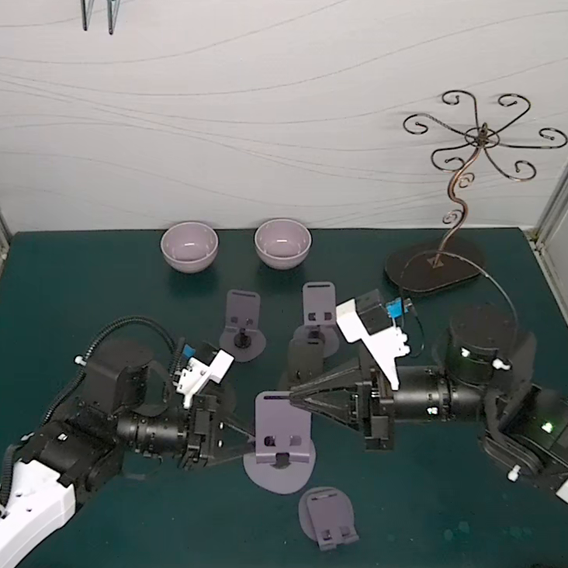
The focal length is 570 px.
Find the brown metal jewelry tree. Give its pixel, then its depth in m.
(416, 268), 1.169 m
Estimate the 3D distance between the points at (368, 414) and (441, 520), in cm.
40.7
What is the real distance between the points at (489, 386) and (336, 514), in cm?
42.8
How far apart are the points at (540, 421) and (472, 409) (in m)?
0.060
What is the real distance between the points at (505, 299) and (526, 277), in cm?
82.5
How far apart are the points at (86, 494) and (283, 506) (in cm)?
38.7
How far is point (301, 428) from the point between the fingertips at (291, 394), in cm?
4.2
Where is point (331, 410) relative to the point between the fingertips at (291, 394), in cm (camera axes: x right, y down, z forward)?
4.1, 1.5, -0.9
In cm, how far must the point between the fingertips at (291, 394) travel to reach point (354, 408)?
6.6
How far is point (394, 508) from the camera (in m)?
0.866
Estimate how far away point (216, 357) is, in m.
0.706
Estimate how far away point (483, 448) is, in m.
0.517
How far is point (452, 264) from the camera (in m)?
1.160
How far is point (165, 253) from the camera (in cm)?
113.5
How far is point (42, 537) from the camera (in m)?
0.530
